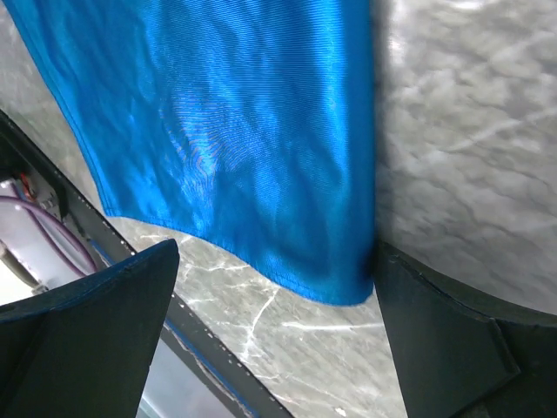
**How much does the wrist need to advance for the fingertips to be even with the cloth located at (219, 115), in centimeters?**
5.5

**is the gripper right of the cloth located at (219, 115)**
Yes

